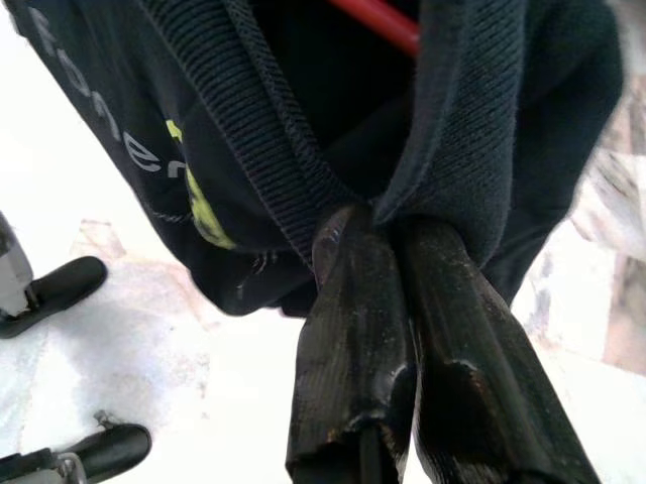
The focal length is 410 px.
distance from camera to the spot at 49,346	662 mm.
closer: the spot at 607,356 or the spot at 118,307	The spot at 118,307.
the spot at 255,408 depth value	704 mm.
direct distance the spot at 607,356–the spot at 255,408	807 mm.
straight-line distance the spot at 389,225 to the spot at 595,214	1196 mm.
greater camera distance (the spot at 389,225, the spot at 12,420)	The spot at 12,420.
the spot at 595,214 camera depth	1045 mm.
